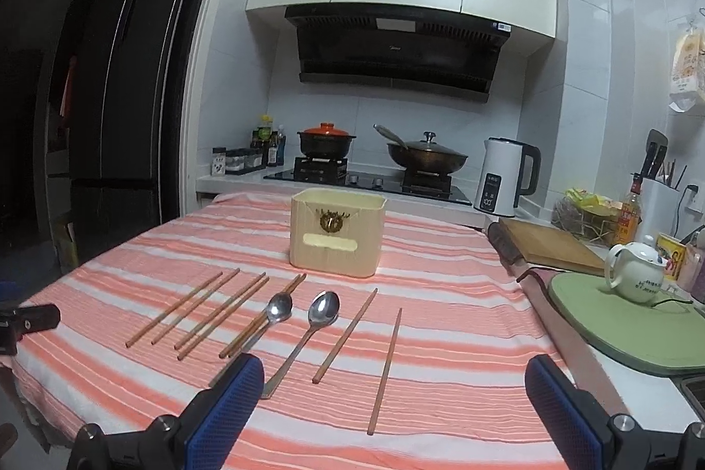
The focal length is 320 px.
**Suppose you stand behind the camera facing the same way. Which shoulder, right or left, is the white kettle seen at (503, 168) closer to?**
right

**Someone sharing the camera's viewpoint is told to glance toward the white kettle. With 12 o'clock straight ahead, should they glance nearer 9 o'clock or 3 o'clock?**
3 o'clock

